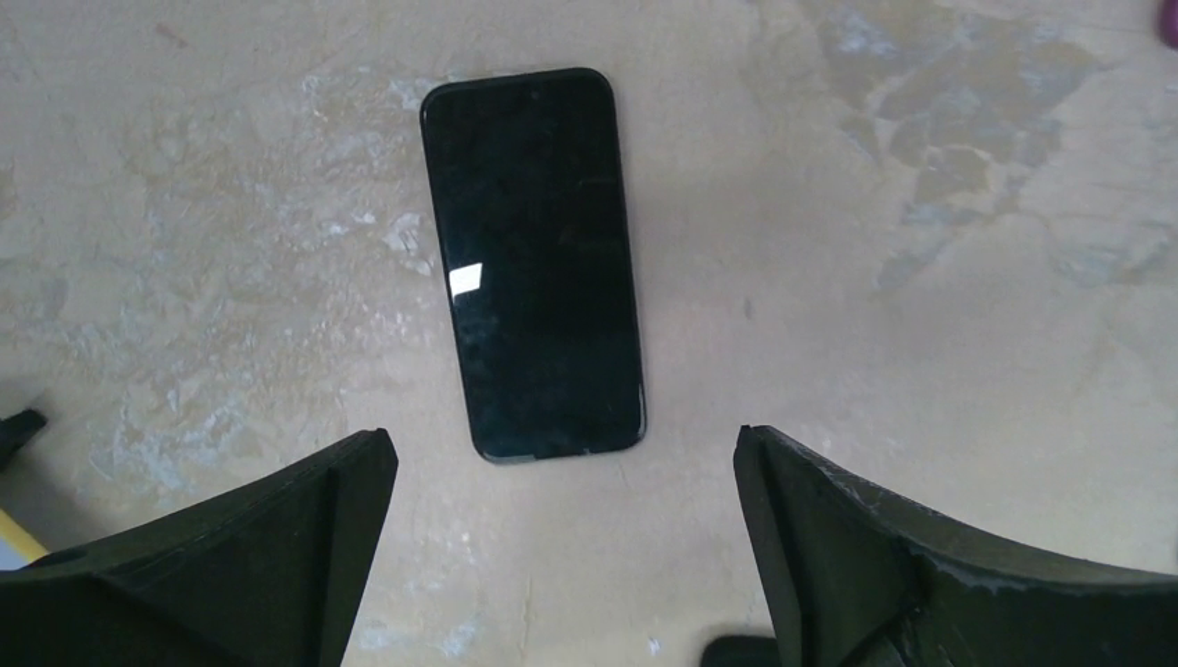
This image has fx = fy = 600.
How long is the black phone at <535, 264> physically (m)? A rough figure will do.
0.15 metres

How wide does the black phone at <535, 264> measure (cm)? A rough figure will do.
7 centimetres

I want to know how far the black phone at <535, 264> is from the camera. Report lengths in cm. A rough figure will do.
23 centimetres

